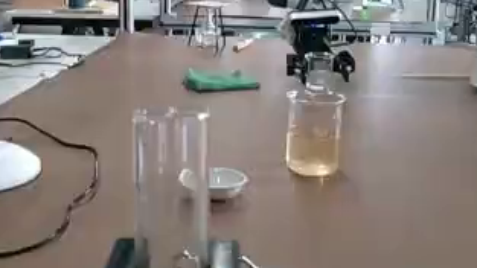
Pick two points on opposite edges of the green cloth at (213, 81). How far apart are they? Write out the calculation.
Physical span ≈ 15.7 cm
Endpoints: (185, 80), (259, 84)
Span in pixels = √((259 − 185)² + (84 − 80)²) = 74 px
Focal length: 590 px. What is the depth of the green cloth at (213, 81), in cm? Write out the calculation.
Distance = focal length × physical span / span in pixels = 590 × 15.7 / 74 = 125.2 cm
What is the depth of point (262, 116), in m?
1.031
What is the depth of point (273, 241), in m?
0.582
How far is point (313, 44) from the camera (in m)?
1.315
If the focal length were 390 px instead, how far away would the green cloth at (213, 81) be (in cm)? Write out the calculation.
Distance = focal length × physical span / span in pixels = 390 × 15.7 / 74 = 82.7 cm
